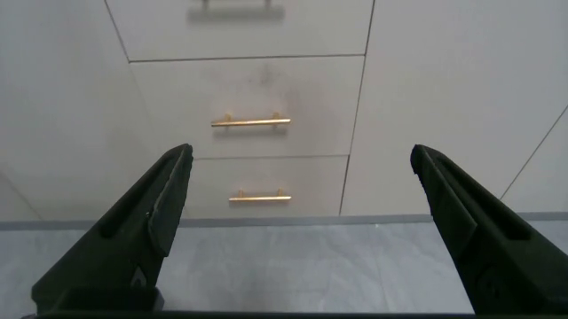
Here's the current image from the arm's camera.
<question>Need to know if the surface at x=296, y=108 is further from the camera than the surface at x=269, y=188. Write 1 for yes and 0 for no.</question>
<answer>0</answer>
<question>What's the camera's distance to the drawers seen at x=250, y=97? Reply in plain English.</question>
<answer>21.0 inches, roughly.</answer>
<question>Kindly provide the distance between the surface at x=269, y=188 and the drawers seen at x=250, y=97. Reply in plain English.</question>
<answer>approx 9.5 inches</answer>
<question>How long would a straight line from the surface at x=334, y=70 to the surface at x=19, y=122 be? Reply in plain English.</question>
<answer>About 24.9 inches, straight-line.</answer>
